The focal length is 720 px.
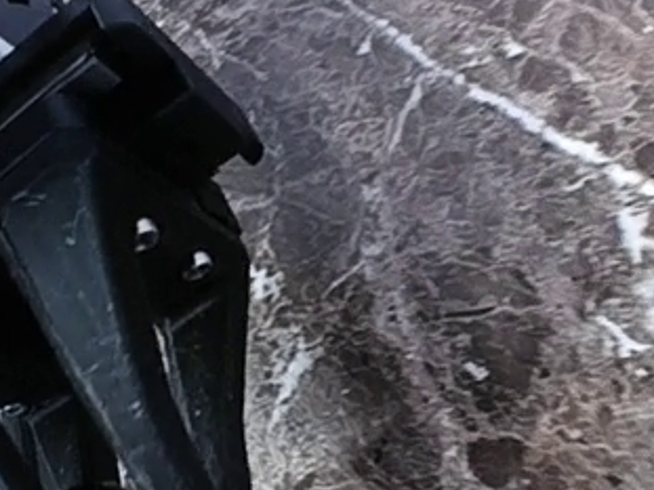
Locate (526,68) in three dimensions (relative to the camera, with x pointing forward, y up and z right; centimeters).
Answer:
(26.6, 6.7, 7.8)

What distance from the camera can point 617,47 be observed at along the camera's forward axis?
9.85 inches

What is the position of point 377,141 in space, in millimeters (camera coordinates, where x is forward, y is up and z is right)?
(282, 40, 20)

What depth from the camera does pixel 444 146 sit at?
0.871ft

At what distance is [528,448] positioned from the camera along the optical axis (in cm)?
19.5

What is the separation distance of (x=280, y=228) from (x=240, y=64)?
4.46 inches

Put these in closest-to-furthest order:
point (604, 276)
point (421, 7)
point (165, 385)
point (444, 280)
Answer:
point (165, 385), point (604, 276), point (444, 280), point (421, 7)

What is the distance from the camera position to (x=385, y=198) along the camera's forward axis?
26.6cm

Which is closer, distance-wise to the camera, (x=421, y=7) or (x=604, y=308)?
(x=604, y=308)

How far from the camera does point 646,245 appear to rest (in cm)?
20.9

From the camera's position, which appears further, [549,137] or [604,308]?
[549,137]

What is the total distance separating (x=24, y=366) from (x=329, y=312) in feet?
0.441

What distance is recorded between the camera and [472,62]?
281 millimetres

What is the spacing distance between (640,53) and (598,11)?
0.030 meters

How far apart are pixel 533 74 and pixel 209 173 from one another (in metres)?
0.155

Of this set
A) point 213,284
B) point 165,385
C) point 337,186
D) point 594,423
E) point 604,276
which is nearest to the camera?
point 165,385

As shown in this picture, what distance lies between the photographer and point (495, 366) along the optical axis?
213 millimetres

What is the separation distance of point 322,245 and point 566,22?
0.132 metres

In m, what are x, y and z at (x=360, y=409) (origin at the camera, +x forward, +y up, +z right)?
(0.227, -0.052, 0.011)

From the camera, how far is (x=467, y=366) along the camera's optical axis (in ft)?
0.714

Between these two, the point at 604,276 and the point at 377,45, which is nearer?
the point at 604,276

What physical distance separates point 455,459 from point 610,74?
14.6cm

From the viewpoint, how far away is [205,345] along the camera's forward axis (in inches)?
5.71
